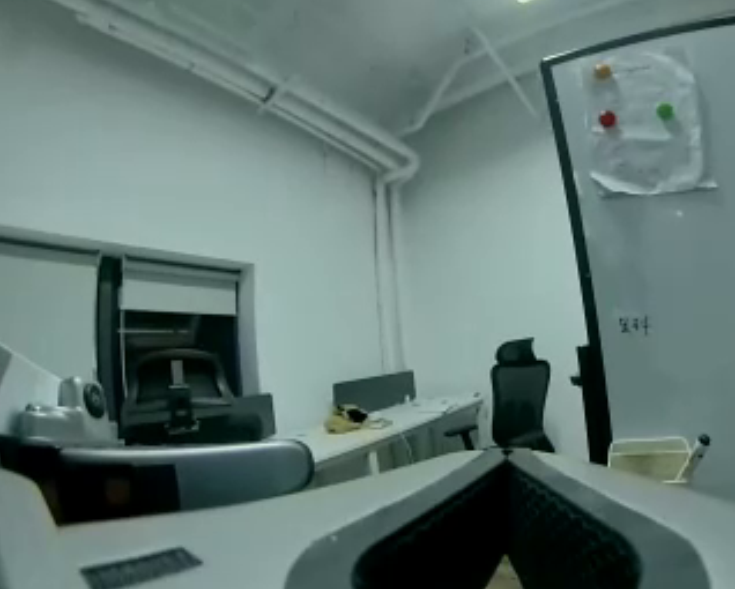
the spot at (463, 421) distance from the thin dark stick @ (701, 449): 2.3 m
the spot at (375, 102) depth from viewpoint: 3.1 m
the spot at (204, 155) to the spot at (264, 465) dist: 2.4 m
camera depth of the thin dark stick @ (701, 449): 0.3 m
